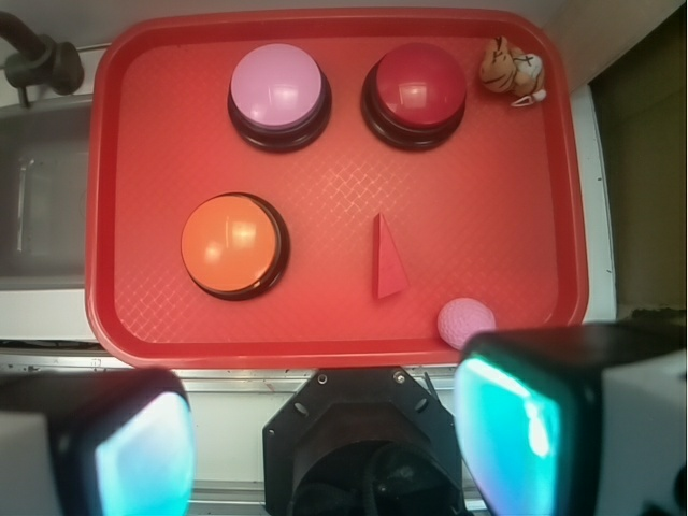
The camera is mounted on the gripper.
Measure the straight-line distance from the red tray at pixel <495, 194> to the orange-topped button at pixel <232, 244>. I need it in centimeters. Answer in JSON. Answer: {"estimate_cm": 21.9}
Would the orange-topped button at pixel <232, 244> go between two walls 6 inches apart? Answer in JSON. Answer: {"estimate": true}
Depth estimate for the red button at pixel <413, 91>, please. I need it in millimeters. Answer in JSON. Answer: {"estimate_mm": 267}
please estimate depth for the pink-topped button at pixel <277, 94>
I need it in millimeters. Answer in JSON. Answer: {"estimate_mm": 270}
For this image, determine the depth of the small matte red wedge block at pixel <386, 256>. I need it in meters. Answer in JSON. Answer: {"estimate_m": 0.278}
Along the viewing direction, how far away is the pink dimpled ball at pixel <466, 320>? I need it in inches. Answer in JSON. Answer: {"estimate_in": 10.7}
